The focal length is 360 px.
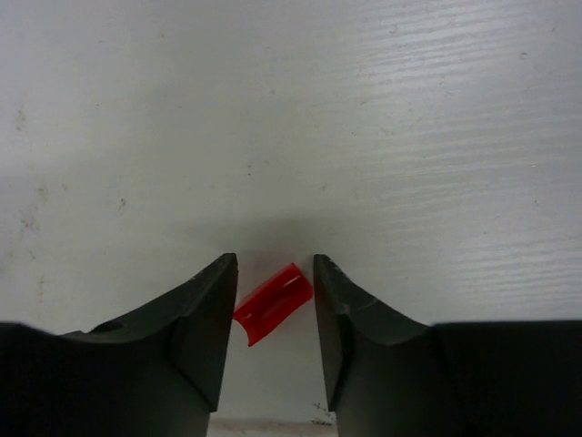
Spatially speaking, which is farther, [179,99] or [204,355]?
[179,99]

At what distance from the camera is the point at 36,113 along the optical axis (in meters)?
0.163

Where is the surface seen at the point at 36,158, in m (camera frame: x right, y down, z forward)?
(-0.122, -0.031, 0.167)

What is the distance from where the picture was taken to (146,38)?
0.488 feet

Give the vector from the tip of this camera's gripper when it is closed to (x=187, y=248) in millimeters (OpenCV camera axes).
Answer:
(-42, -5, 12)

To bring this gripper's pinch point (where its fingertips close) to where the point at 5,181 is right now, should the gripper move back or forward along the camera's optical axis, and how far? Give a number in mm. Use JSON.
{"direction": "forward", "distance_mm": 22}

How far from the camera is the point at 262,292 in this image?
149 mm

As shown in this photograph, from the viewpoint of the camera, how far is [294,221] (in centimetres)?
15.1

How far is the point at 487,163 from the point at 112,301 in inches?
7.01

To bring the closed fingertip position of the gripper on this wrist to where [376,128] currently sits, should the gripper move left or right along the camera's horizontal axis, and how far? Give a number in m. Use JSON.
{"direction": "right", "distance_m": 0.039}

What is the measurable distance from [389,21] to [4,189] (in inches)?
7.56

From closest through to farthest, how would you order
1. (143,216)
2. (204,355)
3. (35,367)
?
(35,367) → (204,355) → (143,216)

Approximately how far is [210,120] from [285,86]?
35 millimetres

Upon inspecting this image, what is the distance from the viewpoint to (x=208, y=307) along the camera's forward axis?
98 mm

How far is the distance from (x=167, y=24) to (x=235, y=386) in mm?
164

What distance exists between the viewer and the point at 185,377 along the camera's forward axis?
0.249 ft

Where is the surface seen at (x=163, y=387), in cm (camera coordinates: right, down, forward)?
(-2.3, 2.9, 6.4)

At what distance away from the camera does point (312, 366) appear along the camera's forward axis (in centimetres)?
16.1

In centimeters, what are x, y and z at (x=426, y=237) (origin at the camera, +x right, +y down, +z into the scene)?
(5.4, 0.5, 14.3)

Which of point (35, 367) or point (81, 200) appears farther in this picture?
point (81, 200)

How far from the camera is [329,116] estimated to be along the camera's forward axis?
14.2 centimetres

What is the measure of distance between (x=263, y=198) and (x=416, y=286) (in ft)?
0.242

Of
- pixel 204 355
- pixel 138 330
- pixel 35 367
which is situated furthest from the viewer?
pixel 204 355

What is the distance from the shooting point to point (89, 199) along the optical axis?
0.544 feet

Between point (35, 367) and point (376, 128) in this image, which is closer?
point (35, 367)

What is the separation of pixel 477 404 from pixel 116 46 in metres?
0.177

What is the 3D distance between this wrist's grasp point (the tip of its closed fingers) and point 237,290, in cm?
2.6
